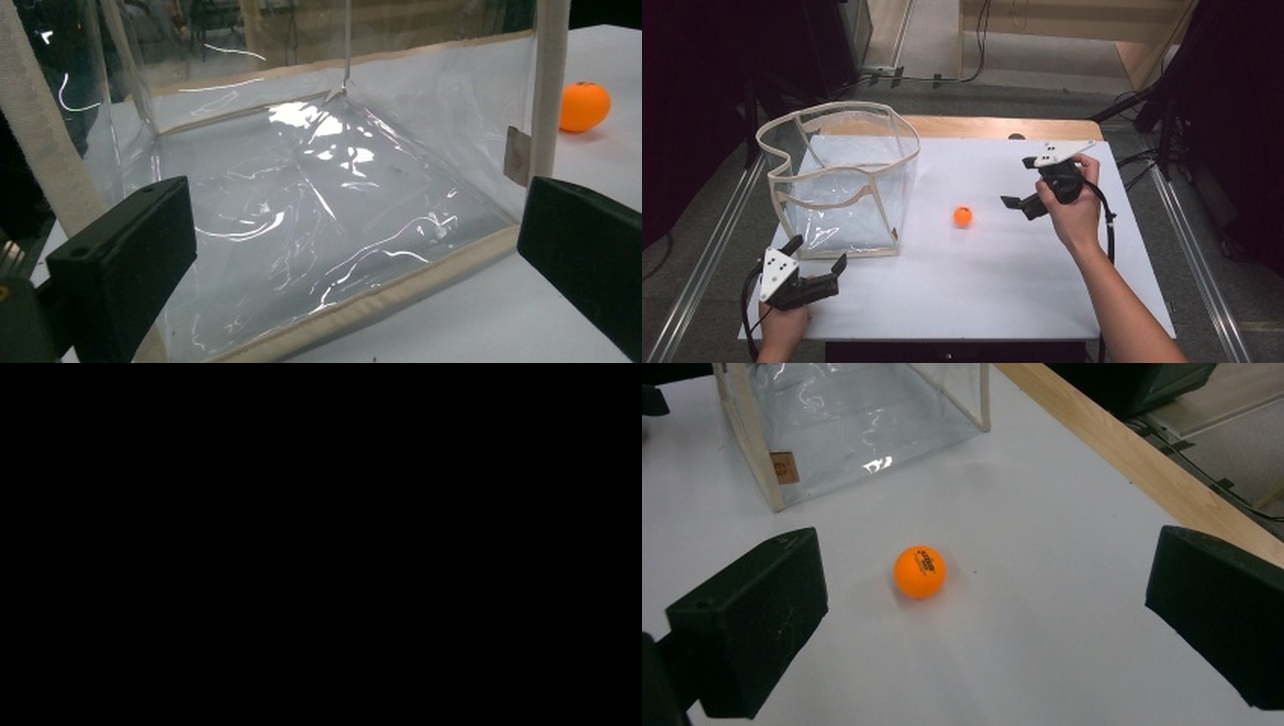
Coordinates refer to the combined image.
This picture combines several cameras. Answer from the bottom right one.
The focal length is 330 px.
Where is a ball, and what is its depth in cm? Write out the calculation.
Position in the image: (919, 572)
Edges: (893, 572), (945, 572)
Apparent size = 945 - 893 = 52 px
Actual size: about 3.8 cm
Distance = focal length * actual size / apparent size = 330 * 3.8 / 52 = 24.1 cm
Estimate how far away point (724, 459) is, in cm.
34.7
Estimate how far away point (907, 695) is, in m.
0.223
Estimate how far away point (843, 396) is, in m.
0.421
